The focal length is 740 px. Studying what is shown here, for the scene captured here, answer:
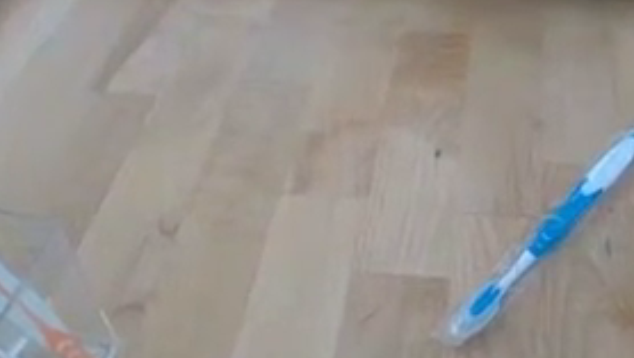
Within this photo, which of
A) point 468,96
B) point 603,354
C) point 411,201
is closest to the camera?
point 603,354

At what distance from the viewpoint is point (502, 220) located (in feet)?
1.229

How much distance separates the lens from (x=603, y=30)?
0.491 m

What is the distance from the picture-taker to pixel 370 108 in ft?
1.483

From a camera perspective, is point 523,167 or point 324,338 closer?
point 324,338

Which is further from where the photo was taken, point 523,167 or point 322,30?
point 322,30

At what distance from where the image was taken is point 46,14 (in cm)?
55.7

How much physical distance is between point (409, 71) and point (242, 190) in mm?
139

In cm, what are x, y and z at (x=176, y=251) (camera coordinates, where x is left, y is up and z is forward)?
(6.8, -3.7, 38.1)

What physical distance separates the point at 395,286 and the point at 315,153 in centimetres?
10.7

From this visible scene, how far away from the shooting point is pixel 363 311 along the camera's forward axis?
1.117ft

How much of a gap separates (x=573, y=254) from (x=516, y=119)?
4.22 inches

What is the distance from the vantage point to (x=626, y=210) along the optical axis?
1.212 feet

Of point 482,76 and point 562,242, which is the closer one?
point 562,242

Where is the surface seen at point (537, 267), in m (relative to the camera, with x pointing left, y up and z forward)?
(-0.107, -0.043, 0.349)

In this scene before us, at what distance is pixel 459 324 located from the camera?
1.042 feet

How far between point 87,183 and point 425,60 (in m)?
0.216

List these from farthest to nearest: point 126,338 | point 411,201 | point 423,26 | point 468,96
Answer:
point 423,26 → point 468,96 → point 411,201 → point 126,338

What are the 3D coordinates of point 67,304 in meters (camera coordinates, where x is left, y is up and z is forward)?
(0.112, -0.058, 0.353)

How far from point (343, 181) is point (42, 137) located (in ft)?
0.586

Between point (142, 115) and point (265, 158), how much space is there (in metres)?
0.086

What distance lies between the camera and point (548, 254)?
1.161 feet

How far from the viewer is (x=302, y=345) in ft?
1.083
